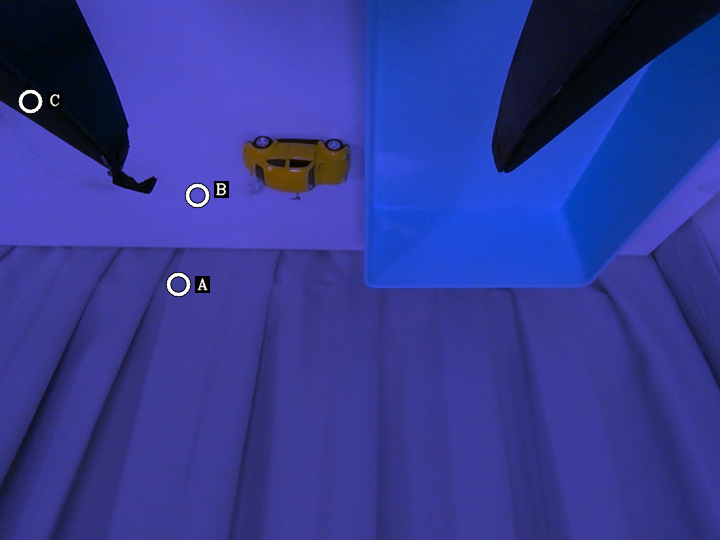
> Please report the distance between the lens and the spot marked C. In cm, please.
7.6cm
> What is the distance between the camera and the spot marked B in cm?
51.8cm
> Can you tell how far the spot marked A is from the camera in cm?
56.9cm
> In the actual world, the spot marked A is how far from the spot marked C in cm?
52.5cm
